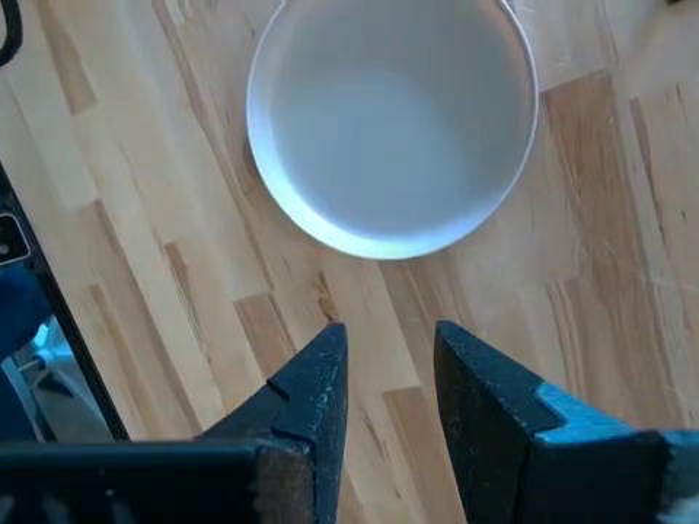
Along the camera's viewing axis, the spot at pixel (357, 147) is 32.6 centimeters out.
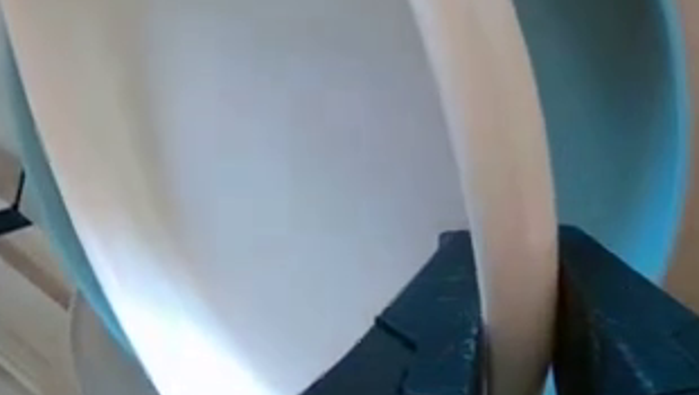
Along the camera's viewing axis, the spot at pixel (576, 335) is 8.4 centimeters out.
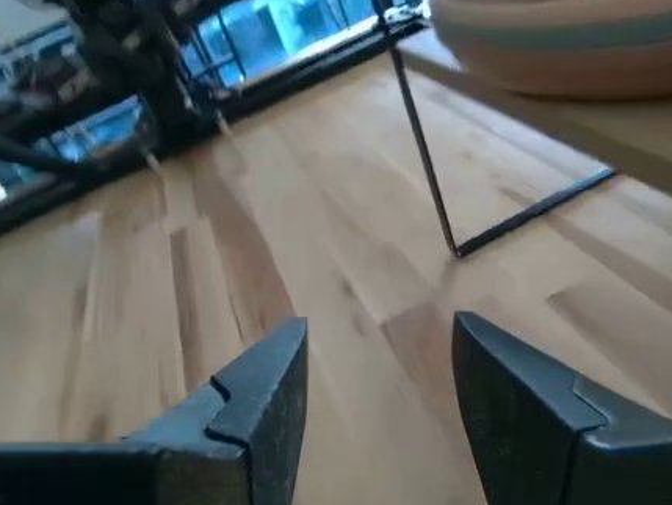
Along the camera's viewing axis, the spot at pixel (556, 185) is 37.5 centimeters out.
